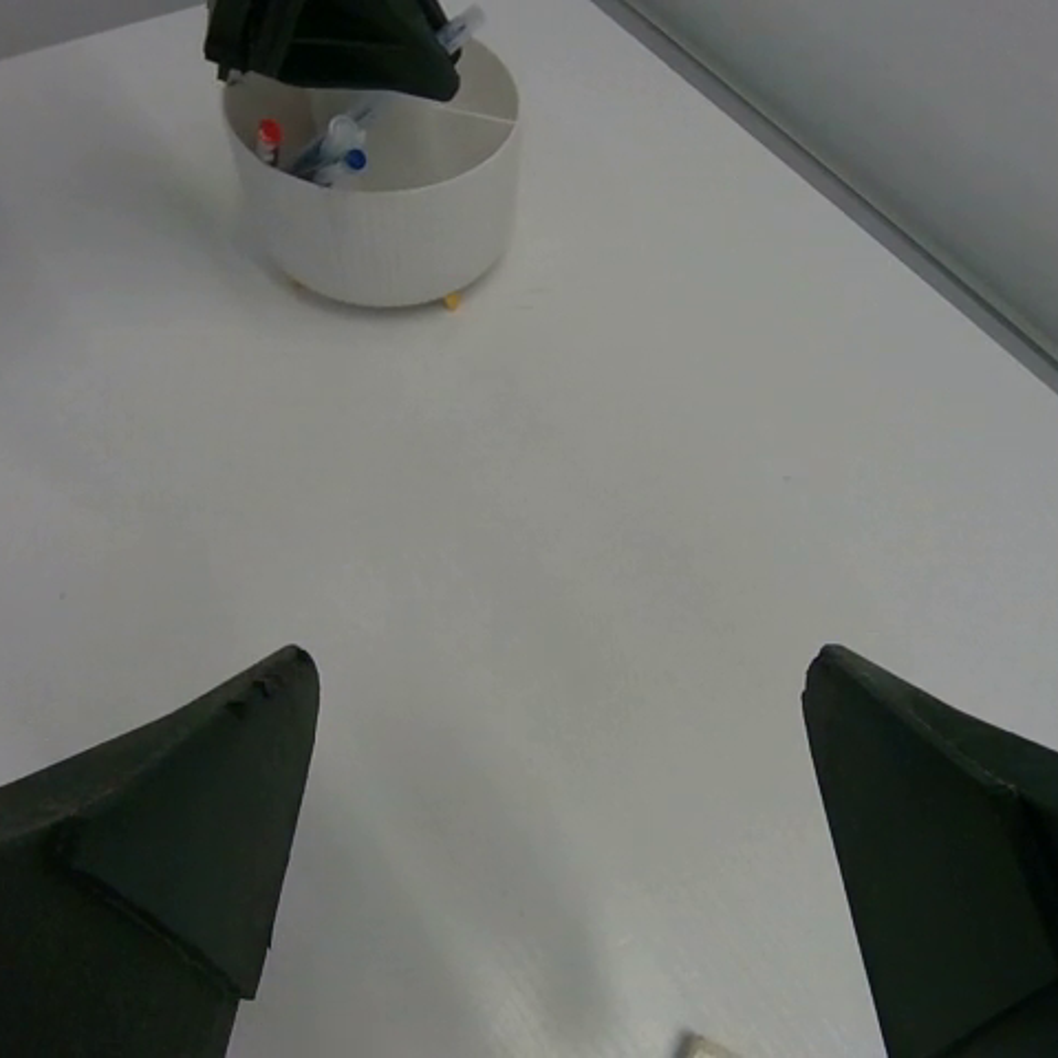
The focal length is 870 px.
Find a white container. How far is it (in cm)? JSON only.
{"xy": [417, 225], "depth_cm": 42.0}
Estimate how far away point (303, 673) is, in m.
0.141
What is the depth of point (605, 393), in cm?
47.1
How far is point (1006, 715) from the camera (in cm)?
40.4
